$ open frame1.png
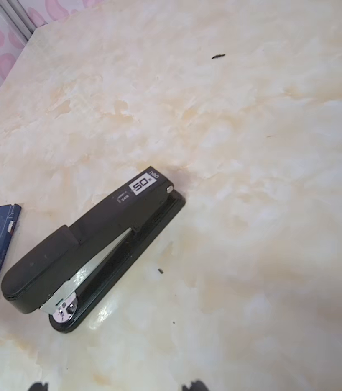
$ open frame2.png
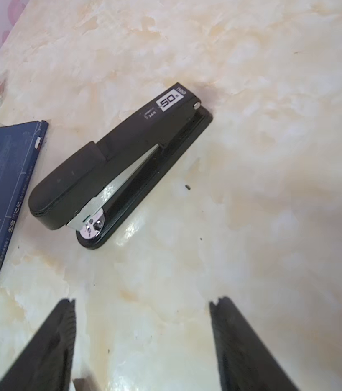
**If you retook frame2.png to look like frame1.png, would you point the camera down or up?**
Up

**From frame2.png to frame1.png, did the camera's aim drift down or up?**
Up

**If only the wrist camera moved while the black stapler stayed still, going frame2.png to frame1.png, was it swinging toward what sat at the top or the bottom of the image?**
The top

